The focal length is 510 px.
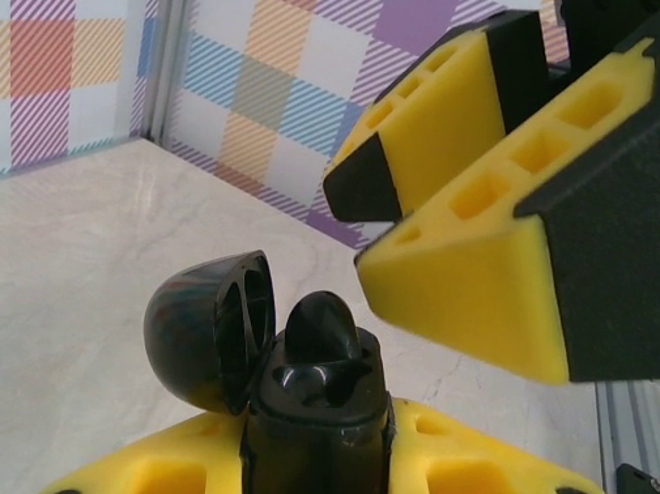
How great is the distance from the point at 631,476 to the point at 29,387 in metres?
0.54

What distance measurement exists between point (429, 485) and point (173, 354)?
38 mm

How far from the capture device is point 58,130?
668mm

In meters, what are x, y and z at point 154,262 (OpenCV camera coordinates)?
(-0.188, 0.016, 0.545)

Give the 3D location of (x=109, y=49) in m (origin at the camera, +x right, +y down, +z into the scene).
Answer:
(-0.303, -0.271, 0.686)

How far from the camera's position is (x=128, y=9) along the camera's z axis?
26.99 inches

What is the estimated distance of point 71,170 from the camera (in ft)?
2.10

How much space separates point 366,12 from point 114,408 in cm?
55.1

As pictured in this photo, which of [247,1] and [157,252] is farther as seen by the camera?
[247,1]

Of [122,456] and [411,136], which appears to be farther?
[411,136]

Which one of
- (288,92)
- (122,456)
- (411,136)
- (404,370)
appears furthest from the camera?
(288,92)

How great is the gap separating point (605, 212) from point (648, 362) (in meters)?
0.03

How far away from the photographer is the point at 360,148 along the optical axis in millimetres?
142

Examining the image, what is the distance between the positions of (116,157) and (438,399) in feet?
1.73

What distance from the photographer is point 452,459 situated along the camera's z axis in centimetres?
6.8

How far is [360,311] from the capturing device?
0.59 m

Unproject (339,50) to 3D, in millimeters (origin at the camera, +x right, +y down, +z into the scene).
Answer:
(12, -267, 693)

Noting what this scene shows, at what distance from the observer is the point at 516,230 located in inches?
2.99

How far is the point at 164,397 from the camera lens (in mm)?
408

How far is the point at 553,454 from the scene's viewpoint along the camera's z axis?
1.651ft

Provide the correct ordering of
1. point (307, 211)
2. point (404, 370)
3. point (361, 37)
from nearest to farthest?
point (404, 370) < point (361, 37) < point (307, 211)

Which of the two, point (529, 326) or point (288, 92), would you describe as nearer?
point (529, 326)

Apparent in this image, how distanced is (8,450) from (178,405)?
0.12 meters
